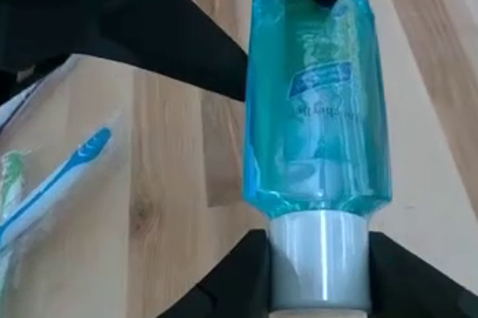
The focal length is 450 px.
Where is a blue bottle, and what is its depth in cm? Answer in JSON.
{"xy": [318, 156], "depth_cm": 9.8}
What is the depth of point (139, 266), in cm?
22.7
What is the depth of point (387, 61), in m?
0.268
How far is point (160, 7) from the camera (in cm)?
14.2
